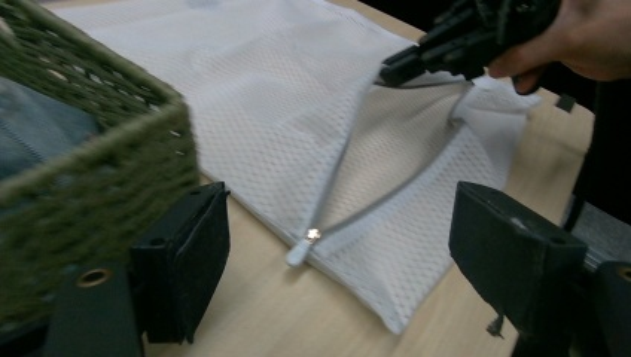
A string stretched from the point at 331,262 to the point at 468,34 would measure 22.4 cm.
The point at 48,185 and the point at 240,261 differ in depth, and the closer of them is the point at 48,185.
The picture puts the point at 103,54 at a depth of 16.2 cm.
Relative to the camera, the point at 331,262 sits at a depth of 22.0 cm.
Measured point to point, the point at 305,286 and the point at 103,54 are 17.3 cm apart.
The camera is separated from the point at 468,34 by 27.5 cm.
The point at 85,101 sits 20.2 cm from the camera.
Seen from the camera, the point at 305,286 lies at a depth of 20.9 cm.
